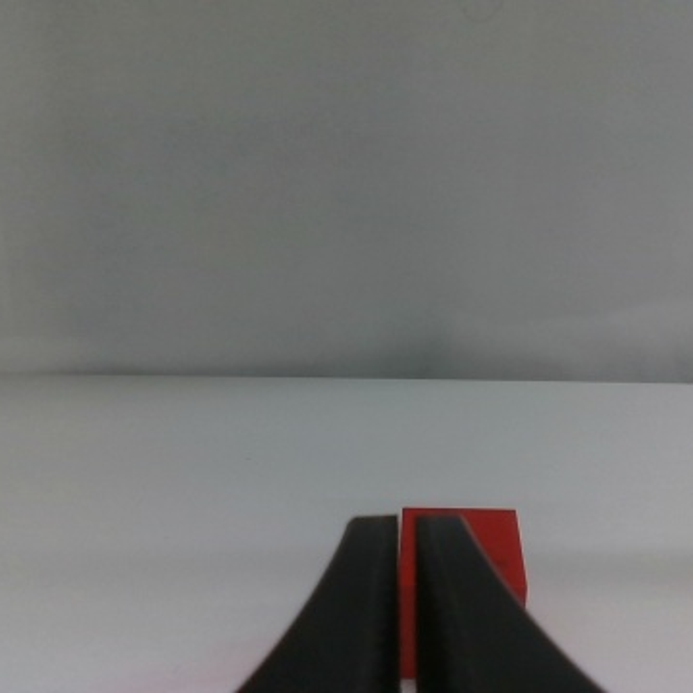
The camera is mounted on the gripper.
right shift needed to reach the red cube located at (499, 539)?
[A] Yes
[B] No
[A]
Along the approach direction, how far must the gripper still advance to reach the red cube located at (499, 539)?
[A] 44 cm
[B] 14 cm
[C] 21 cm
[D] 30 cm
[C]
